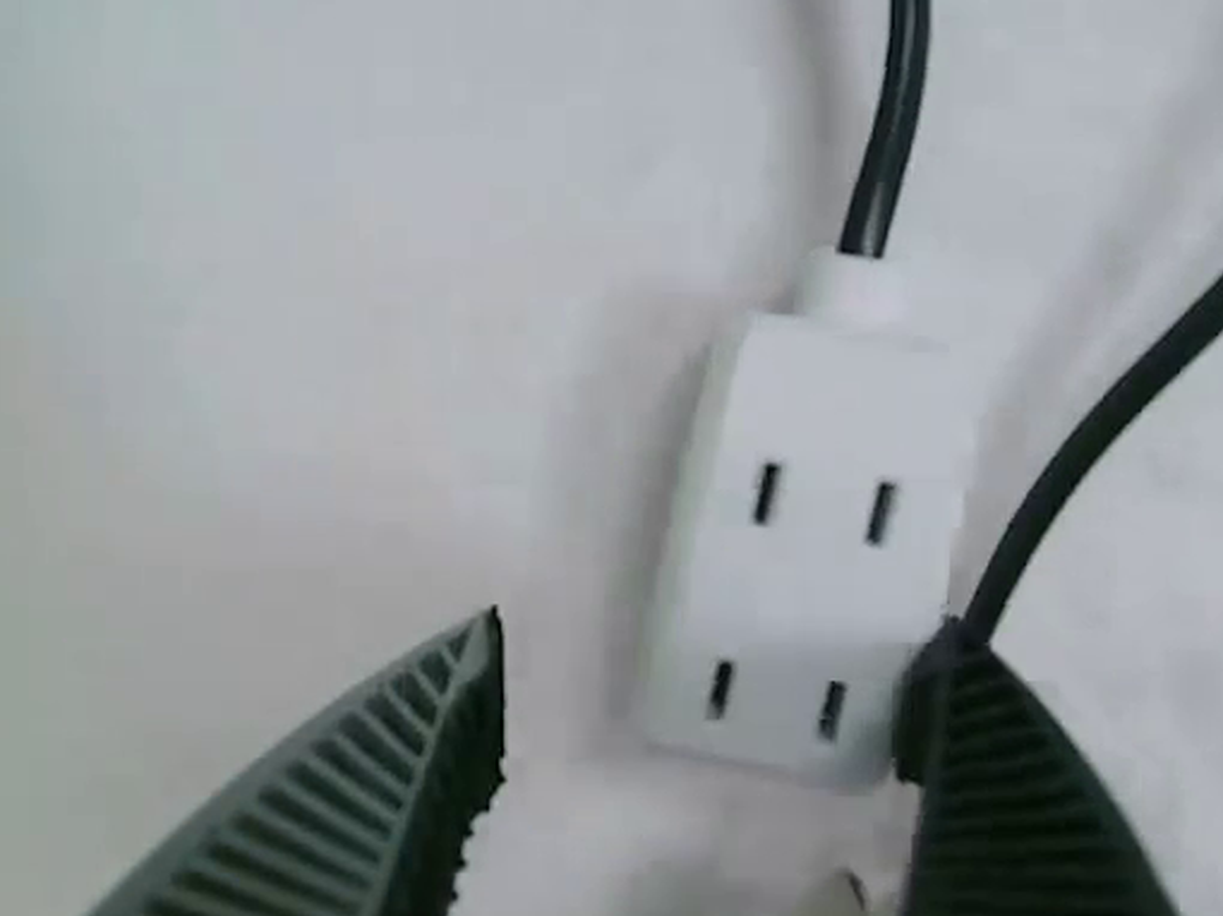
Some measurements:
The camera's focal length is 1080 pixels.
(1) What size is the white outlet block located at (818, 559) along its longest edge? (Unit: meters)
Solution: About 0.05m.
(2) I'm about to grab the white outlet block located at (818, 559). How wide is it? (Unit: meters)
Solution: Just about 0.03m.
